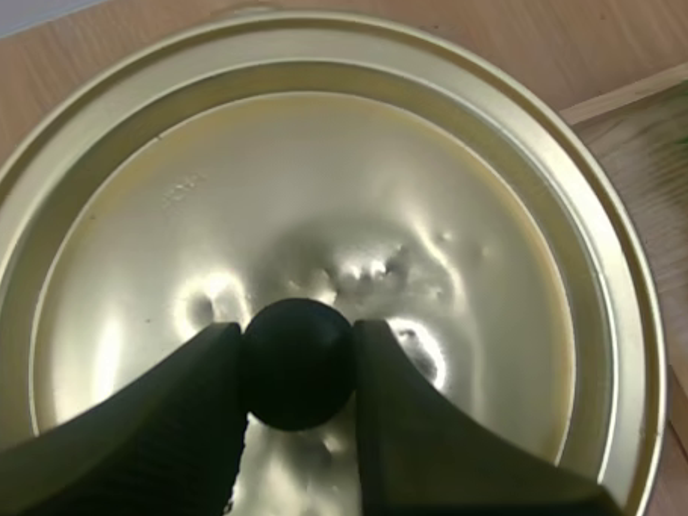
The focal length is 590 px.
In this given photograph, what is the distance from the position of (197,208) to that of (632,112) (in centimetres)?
20.7

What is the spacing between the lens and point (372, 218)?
0.497 feet

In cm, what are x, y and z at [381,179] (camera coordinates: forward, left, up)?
(15.1, -1.0, 2.0)

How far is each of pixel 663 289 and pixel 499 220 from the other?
138mm

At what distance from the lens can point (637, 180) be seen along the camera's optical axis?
256mm

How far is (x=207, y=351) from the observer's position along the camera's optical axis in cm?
10.9

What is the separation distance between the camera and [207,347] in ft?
0.365

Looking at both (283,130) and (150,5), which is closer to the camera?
(283,130)

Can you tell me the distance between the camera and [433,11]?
28.7 centimetres

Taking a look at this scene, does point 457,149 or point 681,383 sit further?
point 681,383

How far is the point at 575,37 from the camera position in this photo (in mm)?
280

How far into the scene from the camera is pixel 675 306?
0.244 m

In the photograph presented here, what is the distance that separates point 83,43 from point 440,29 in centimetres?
17.7

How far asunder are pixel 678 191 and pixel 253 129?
0.201 meters

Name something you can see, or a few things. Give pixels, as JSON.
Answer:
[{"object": "golden lid", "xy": [475, 250]}]

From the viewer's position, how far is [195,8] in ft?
0.952

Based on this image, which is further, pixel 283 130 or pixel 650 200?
pixel 650 200

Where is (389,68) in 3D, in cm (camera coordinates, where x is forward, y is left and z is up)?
(14.6, -1.2, 4.8)
